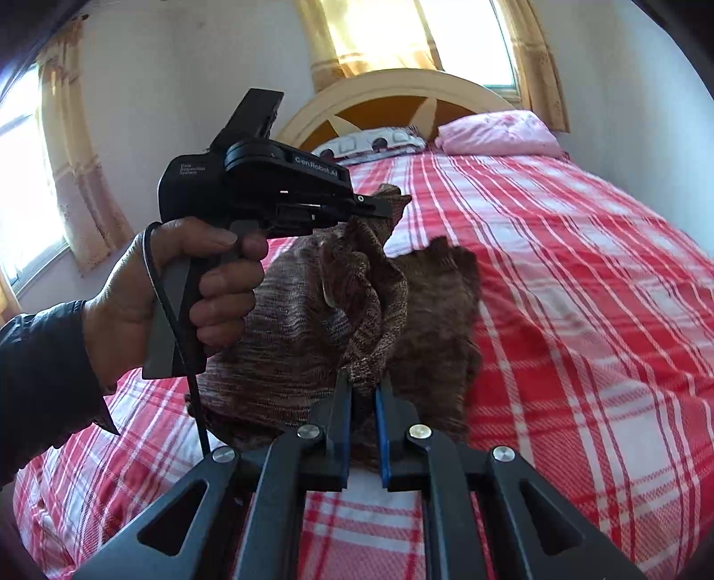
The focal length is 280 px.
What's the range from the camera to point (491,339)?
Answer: approximately 0.202 metres
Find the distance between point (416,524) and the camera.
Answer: approximately 0.103 metres
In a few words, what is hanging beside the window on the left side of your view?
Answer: A patterned curtain
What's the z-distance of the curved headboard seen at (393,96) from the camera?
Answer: approximately 1.263 metres
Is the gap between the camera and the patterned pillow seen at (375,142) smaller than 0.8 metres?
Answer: no
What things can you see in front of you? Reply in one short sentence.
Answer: I see a bed with a plaid cover, pillows and a headboard, a brown garment, curtained windows, and a hand holding a black gripper device.
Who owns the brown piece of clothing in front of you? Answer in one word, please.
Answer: Unknown
